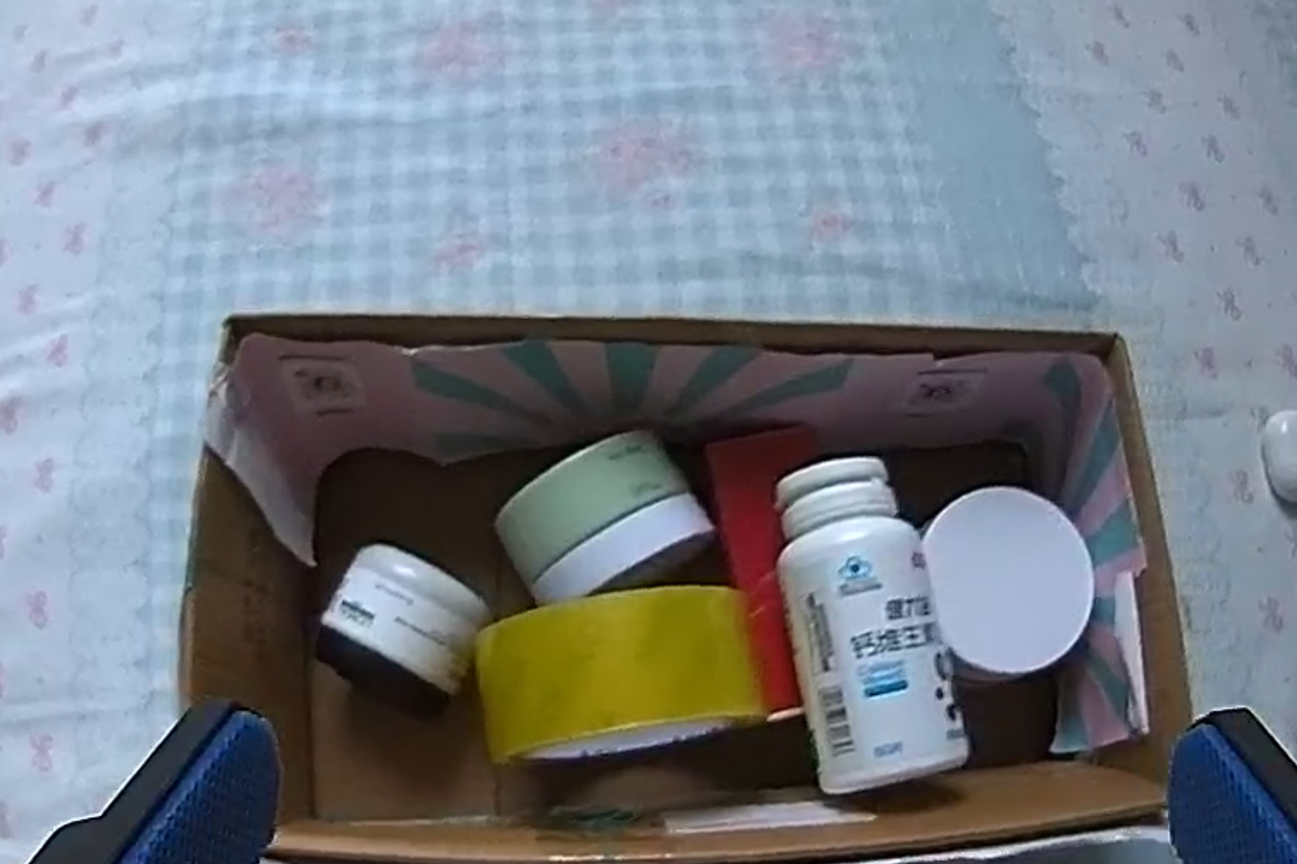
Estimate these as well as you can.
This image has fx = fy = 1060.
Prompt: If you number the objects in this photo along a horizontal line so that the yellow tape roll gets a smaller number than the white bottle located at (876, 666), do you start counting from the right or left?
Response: left

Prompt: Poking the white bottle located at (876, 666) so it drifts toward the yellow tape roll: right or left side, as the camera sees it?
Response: right

